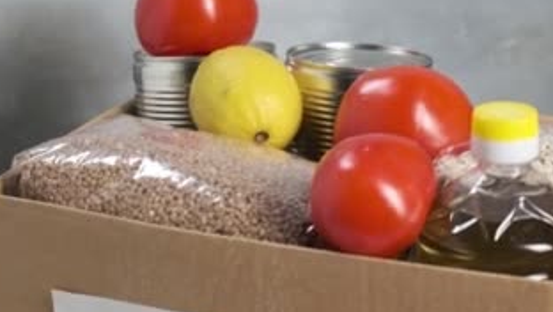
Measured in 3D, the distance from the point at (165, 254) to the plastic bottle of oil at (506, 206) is 17.6 centimetres.
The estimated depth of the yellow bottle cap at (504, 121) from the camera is 99.7 centimetres.
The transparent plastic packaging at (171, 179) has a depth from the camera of 104.8 centimetres.
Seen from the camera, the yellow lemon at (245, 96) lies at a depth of 112.2 centimetres.
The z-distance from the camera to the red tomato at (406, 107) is 108.7 centimetres.
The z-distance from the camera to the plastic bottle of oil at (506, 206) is 100.8 centimetres.
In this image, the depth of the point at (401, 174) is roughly 100.2 centimetres.
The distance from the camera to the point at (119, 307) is 103.0 centimetres.
